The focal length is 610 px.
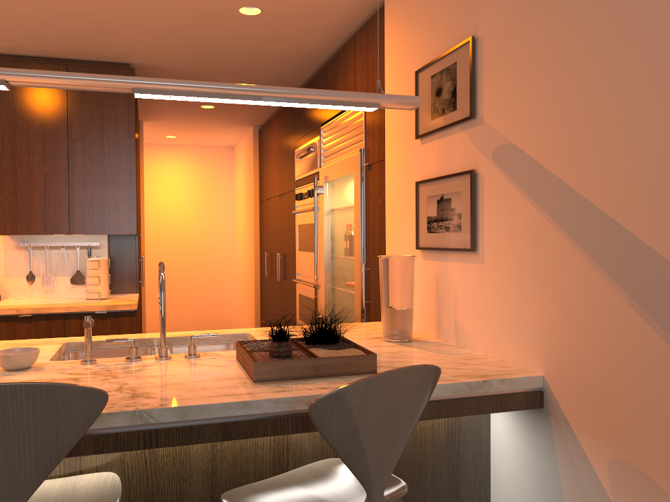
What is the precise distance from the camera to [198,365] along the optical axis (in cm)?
204

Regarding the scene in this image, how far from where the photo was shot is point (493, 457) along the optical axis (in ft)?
7.01

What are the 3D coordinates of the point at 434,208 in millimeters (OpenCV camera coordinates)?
(411, -175, 2522)

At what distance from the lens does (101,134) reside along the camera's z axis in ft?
14.0

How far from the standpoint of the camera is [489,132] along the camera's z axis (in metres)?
2.14

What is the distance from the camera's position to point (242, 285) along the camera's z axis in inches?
304

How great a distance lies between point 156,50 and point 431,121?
7.63 feet

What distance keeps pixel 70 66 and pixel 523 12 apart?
3351mm

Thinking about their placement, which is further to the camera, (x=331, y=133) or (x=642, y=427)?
(x=331, y=133)

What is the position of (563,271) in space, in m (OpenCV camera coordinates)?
(0.66, 0.06, 1.76)

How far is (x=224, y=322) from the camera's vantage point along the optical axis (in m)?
8.34

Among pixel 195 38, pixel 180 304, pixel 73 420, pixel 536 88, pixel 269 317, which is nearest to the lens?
pixel 73 420

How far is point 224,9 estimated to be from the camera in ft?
10.9

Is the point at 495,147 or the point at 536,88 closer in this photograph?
the point at 536,88

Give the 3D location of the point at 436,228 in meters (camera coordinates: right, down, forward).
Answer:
(0.42, -0.09, 2.51)

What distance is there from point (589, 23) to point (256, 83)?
3.60 meters

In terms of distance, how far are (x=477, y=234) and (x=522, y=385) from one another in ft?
2.00

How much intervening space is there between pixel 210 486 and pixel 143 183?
5104 mm

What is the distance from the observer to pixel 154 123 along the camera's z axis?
6.62m

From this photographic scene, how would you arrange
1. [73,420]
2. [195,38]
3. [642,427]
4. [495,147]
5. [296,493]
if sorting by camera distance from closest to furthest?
[73,420] < [642,427] < [296,493] < [495,147] < [195,38]

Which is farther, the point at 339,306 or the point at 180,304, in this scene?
the point at 180,304

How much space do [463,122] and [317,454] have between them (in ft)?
4.28

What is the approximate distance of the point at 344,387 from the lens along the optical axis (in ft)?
4.18
